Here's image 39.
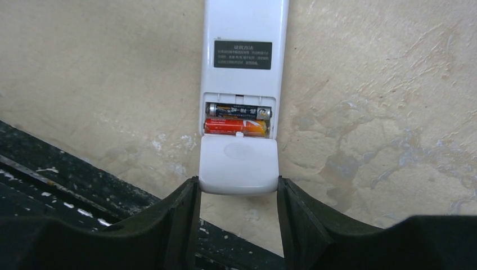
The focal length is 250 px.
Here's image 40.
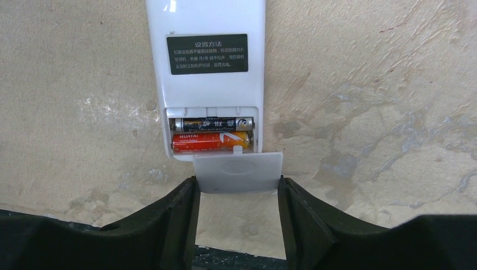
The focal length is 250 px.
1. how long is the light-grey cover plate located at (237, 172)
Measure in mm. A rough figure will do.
49 millimetres
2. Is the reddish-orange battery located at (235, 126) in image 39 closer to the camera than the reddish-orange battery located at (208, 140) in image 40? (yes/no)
no
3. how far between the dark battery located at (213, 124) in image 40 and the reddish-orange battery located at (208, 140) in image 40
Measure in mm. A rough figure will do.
9 millimetres
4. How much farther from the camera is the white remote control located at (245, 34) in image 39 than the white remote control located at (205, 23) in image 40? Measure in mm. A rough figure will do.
45 millimetres
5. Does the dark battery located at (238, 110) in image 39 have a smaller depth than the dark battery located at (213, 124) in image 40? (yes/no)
no
